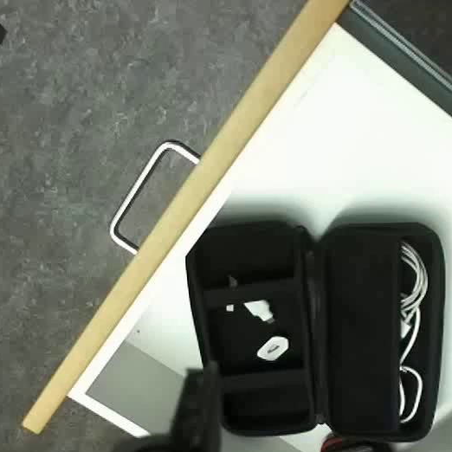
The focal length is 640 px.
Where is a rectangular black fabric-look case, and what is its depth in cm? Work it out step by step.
Location: (333, 282)
Opposite edges: (196, 329), (441, 332)
Span in the image = √((441 − 196)² + (332 − 329)²) = 245 px
Physical span ≈ 22.3 cm
Depth = focal length × physical span ÷ span in the image = 640 × 22.3 ÷ 245 = 58.3 cm
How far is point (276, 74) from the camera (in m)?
0.378
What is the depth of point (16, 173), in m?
1.356
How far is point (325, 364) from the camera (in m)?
0.599
